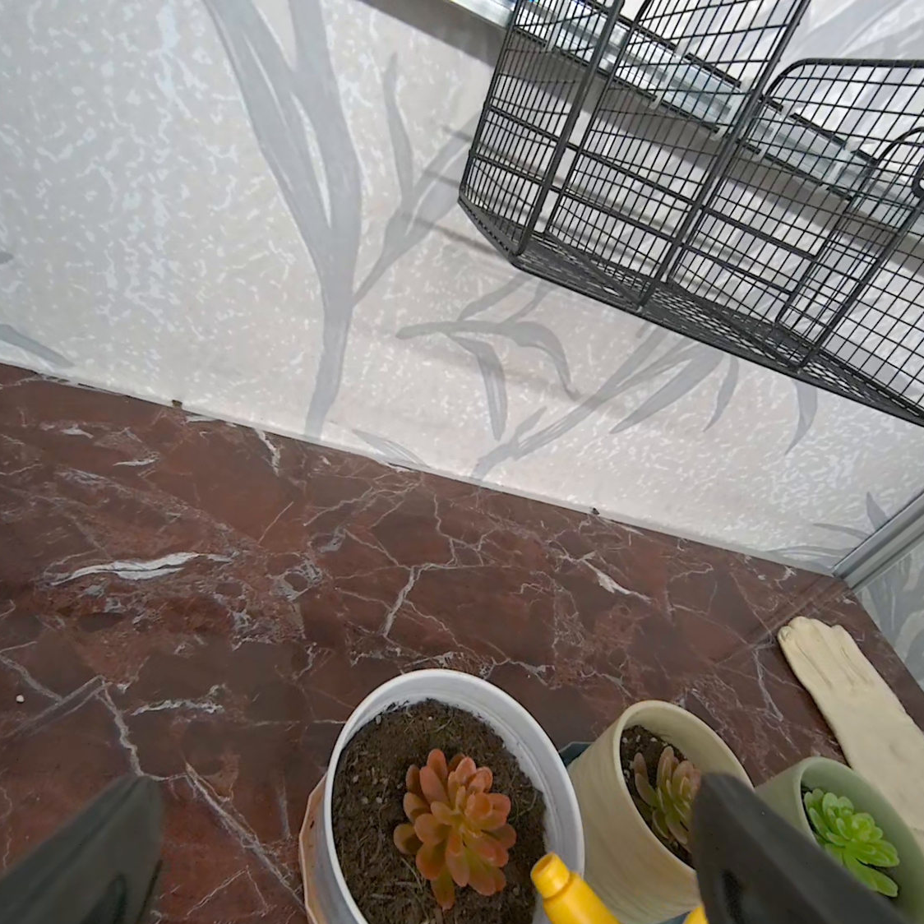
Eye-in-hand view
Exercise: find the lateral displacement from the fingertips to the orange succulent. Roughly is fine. 16 mm to the right
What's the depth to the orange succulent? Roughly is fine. 262 mm
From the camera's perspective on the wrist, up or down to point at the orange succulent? down
